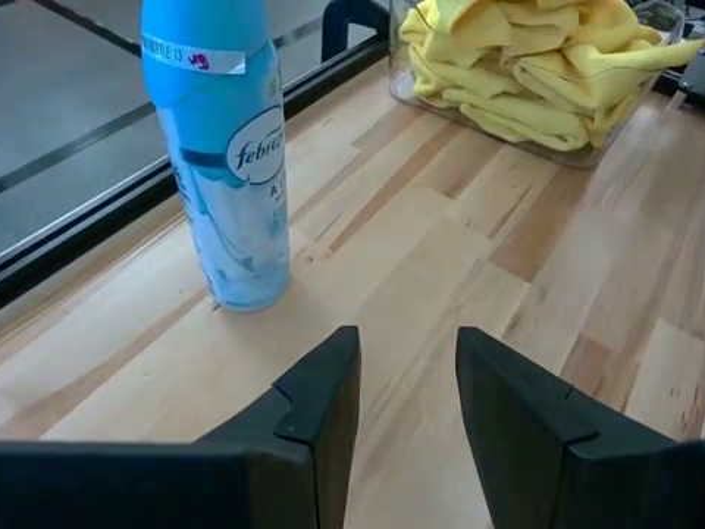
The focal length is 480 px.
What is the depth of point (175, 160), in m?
0.23
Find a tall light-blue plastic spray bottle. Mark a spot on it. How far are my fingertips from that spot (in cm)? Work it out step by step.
Where the fingertips would meet: at (414, 352), depth ~ 11.0 cm
Tall light-blue plastic spray bottle: at (209, 52), depth ~ 18.6 cm
Forward = object depth - fingertip depth = 18.6 - 11.0 = 7.6 cm
Right of the fingertips ~ -7.4 cm
Down from the fingertips ~ -10.4 cm
Straight-line distance = sqrt(forward**2 + right**2 + down**2) = sqrt(7.6**2 + (-7.4)**2 + (-10.4)**2) = 14.9 cm
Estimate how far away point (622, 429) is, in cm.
6.1
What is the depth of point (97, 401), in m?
0.27
